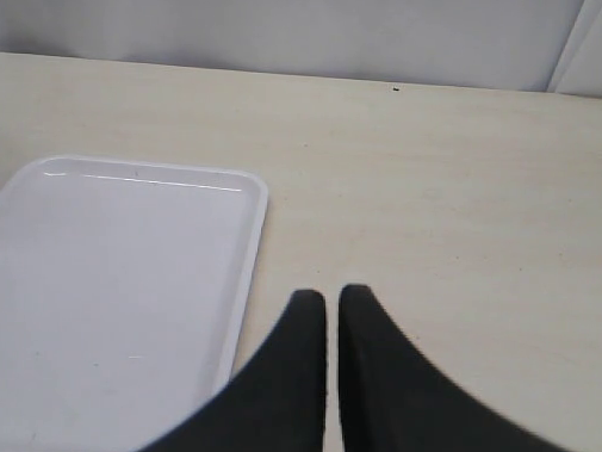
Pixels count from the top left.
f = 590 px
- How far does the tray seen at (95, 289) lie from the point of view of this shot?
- 37.7 centimeters from the camera.
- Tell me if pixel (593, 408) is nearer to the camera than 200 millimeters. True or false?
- false
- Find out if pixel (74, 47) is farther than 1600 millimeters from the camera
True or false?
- false
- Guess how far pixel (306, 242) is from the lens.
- Roughly 43.0 centimeters.
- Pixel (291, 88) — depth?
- 64.2 centimeters or so.
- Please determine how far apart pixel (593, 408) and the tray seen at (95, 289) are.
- roughly 30.2 centimeters
